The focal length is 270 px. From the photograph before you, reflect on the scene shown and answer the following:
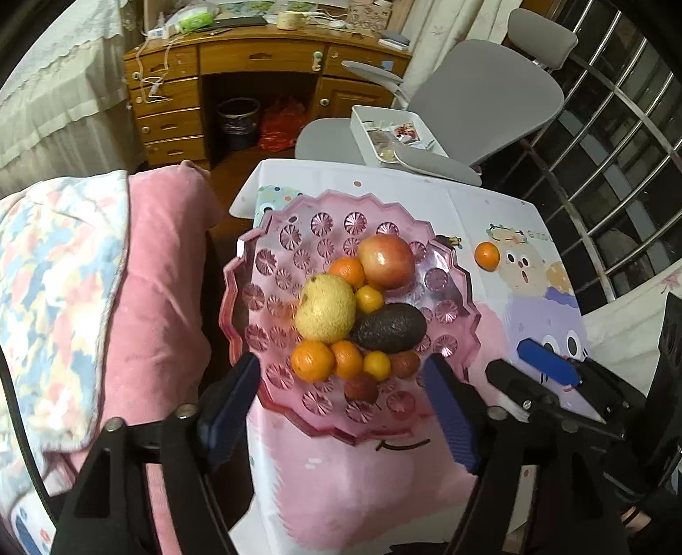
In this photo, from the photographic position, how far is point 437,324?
310 mm

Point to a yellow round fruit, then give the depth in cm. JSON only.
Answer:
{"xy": [325, 307], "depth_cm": 25.6}

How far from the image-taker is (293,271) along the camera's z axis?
320 millimetres

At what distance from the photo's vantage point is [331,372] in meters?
0.252

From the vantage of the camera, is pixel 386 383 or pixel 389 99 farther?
pixel 389 99

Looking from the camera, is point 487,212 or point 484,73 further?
point 484,73

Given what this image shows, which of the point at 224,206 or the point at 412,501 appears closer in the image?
the point at 412,501

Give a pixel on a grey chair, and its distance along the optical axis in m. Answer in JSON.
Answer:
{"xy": [481, 97], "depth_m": 0.574}

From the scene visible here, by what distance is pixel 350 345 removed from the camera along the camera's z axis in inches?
10.62

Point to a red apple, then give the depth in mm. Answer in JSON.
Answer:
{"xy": [386, 261], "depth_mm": 289}

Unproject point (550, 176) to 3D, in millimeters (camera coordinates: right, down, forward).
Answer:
(638, -315, 607)

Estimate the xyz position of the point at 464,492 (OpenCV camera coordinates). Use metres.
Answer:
(0.162, 0.278, 0.246)

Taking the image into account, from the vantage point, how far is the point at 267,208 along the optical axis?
379 millimetres

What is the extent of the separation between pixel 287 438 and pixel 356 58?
1.197 m

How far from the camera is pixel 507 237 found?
47.8cm

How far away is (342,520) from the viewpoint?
0.213 m

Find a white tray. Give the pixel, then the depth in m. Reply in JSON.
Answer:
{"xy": [384, 128], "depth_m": 0.852}

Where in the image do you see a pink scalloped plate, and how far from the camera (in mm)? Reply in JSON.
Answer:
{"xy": [269, 270], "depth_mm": 295}

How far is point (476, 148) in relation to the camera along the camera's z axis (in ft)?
1.970

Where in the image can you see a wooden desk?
(260, 75)

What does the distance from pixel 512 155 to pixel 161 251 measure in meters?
1.063

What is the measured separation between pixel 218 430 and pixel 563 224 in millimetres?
885

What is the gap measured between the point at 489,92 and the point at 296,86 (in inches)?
41.97
